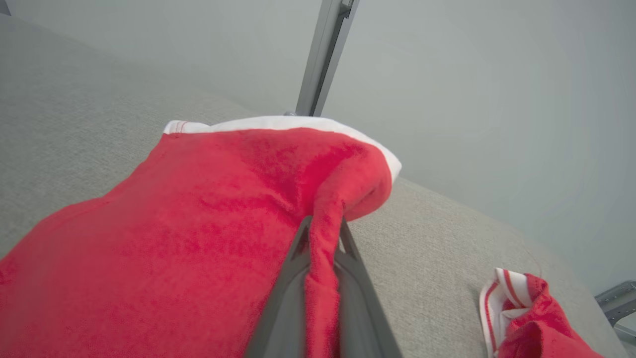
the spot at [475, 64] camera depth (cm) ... 46.1
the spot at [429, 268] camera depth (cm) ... 20.4
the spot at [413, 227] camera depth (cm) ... 24.1
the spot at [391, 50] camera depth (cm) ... 49.0
